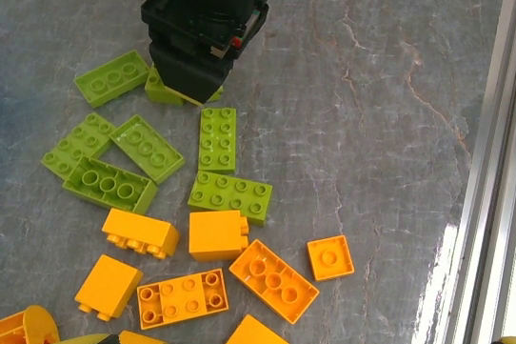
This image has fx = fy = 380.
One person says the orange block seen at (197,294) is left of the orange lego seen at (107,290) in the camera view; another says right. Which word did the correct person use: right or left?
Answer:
right
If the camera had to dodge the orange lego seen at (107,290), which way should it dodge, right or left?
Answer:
right
